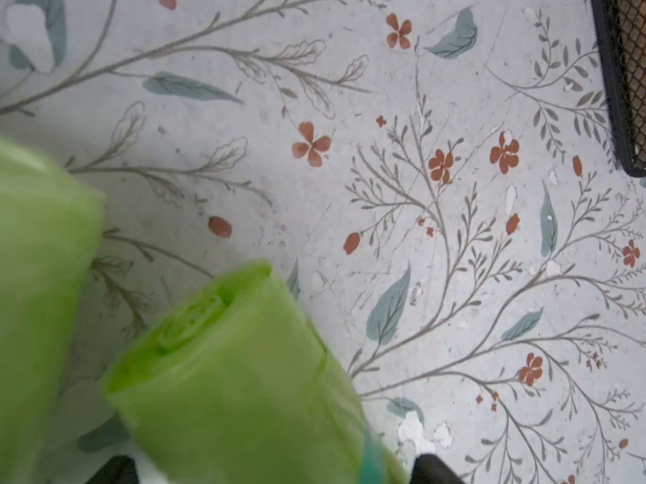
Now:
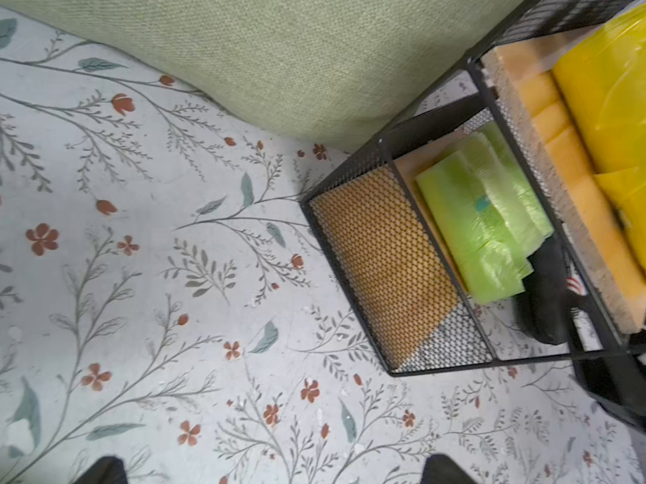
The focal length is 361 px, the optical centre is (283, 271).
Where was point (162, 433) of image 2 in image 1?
[269, 127]
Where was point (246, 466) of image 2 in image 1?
[390, 230]
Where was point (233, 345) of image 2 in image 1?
[401, 24]
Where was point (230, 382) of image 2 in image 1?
[388, 88]
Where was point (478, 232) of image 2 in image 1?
out of view
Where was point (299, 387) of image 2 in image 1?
[491, 141]
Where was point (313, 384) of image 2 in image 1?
[512, 145]
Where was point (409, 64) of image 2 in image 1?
out of view
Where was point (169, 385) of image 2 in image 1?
[289, 50]
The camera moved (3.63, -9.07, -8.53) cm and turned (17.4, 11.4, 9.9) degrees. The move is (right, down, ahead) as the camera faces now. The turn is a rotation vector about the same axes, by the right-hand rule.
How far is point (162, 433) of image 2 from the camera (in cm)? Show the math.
Same point in image 1: (269, 127)
Lens distortion: small, but non-square pixels can throw off triangulation
Depth ≈ 20.6 cm
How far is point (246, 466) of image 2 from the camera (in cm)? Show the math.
Same point in image 1: (390, 230)
Lens distortion: small, but non-square pixels can throw off triangulation
Depth ≈ 22.5 cm
